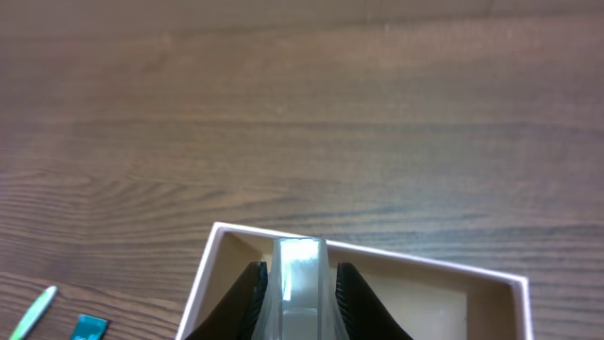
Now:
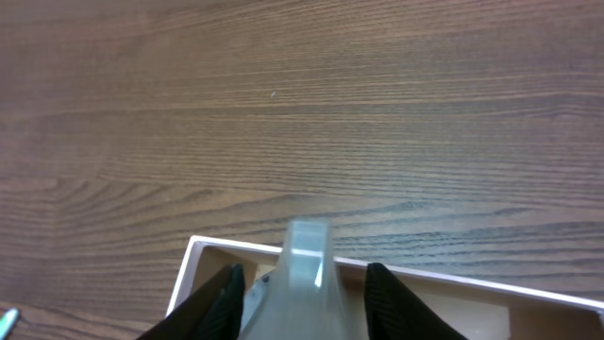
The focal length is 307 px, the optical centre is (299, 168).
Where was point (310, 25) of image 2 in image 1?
[314, 51]
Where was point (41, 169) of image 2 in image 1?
[75, 168]
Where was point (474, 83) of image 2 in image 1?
[451, 108]
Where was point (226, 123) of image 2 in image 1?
[238, 134]
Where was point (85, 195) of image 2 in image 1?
[114, 192]
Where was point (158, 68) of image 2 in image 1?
[180, 83]
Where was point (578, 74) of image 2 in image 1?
[536, 104]
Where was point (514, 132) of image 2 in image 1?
[481, 151]
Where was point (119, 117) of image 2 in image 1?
[145, 125]
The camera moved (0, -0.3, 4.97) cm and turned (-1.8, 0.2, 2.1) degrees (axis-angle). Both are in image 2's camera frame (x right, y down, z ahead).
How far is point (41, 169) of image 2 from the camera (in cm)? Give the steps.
Match in image 1: (75, 168)
Lens distortion: small
Without the rotation = (75, 168) rotated by (1.8, -0.2, -2.1) degrees = (73, 167)
Shift in x = 73 - 41 = 32 px
Pixels from centre = 73 - 299 = -226 px
Depth = (focal length · move right - pixels from centre · move ahead) / shift = (307 · 0 - (-226) · 4.97) / 32 = (0 - (-1123.22)) / 32 = 1123.22 / 32 = 35.1 cm
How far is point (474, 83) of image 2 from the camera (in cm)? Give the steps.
Match in image 1: (451, 108)
Lens distortion: small
Without the rotation = (451, 108) rotated by (1.8, -0.2, -2.1) degrees = (448, 92)
Shift in x = 448 - 474 = -26 px
Pixels from centre = 448 - 299 = 149 px
Depth = (focal length · move right - pixels from centre · move ahead) / shift = (307 · 0 - 149 · 4.97) / (-26) = (0 - 740.53) / (-26) = -740.53 / (-26) = 28.5 cm
